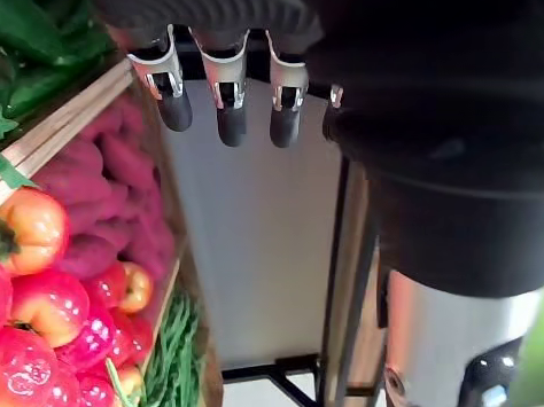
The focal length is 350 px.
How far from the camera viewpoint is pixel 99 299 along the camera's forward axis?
0.394 metres

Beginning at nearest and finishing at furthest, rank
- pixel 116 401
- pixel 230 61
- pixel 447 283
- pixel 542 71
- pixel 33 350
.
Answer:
pixel 542 71 → pixel 447 283 → pixel 230 61 → pixel 33 350 → pixel 116 401

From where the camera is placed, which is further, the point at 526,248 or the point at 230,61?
the point at 230,61

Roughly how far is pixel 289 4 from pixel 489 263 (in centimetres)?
6.1

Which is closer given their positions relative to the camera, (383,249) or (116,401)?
(383,249)

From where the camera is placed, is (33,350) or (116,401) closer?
(33,350)

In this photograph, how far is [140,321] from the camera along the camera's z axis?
50.0cm

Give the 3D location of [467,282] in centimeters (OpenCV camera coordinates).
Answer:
(3.9, 1.6, 6.7)

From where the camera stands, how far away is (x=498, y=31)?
42 millimetres

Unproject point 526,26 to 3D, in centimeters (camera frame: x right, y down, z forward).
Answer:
(3.3, -2.3, 4.1)

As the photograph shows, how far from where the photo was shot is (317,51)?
0.059 meters

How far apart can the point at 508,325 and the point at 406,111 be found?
0.051 metres

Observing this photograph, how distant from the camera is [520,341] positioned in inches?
2.94

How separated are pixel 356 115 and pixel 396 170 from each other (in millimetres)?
12

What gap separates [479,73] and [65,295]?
0.359 m

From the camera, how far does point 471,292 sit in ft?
0.223

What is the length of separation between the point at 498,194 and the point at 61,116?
0.354m

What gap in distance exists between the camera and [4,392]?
0.258 metres

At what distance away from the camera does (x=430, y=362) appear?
0.081 m

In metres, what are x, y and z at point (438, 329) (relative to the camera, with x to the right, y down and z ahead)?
(0.037, 0.028, 0.076)

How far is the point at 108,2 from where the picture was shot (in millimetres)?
73

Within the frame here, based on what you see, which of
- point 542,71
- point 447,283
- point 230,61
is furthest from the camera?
point 230,61

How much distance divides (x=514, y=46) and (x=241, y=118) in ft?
0.484
